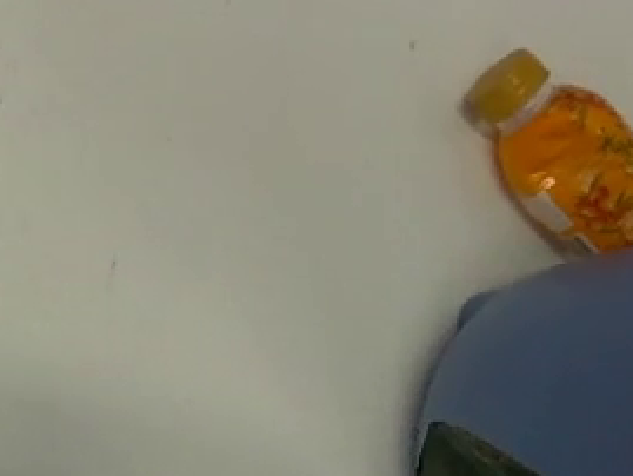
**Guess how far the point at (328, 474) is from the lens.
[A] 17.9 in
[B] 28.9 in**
[A]

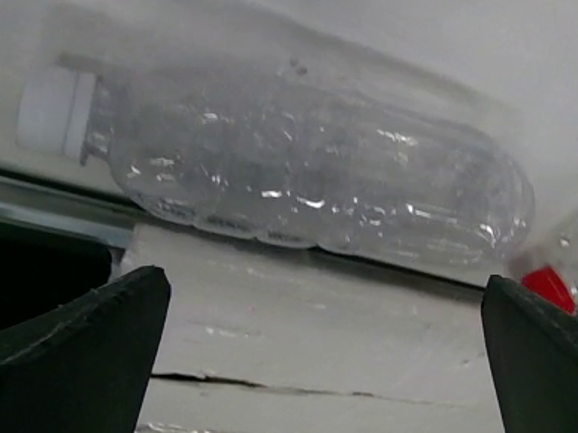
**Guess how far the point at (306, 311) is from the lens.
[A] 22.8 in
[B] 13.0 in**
[B]

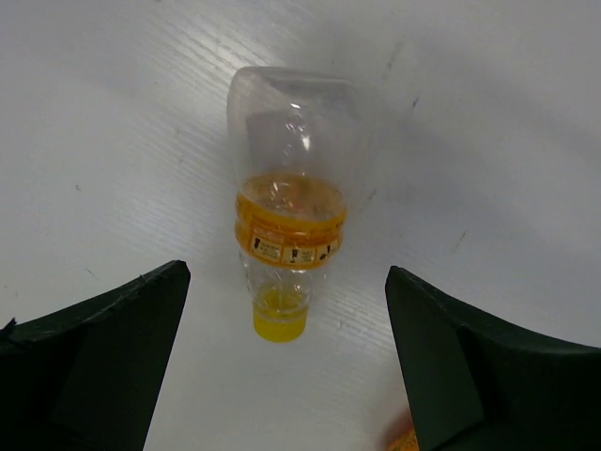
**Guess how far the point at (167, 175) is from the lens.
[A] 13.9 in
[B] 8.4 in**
[B]

